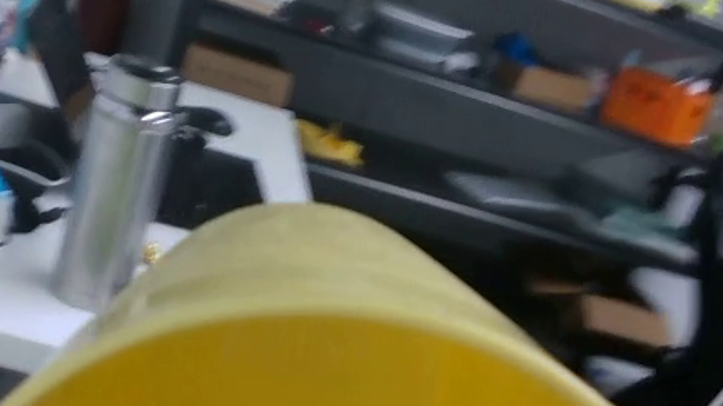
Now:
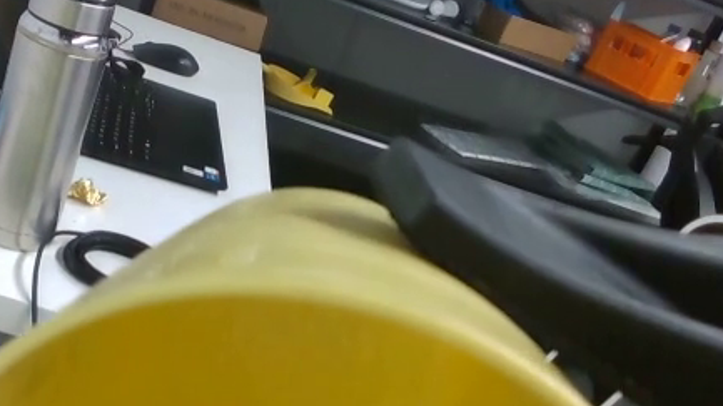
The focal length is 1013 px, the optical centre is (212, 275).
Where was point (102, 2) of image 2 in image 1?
[171, 81]
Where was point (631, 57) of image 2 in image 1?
[646, 101]
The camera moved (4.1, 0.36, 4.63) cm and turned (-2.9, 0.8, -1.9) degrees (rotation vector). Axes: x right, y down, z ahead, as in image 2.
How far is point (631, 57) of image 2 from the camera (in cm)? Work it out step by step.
Same point in image 1: (646, 101)
Lens distortion: small
Without the rotation = (646, 101) rotated by (2.9, -0.8, 1.9) degrees = (640, 63)
Disparity in x = 640 - 631 = 9 px, too small to triangulate
Depth: about 246.5 cm
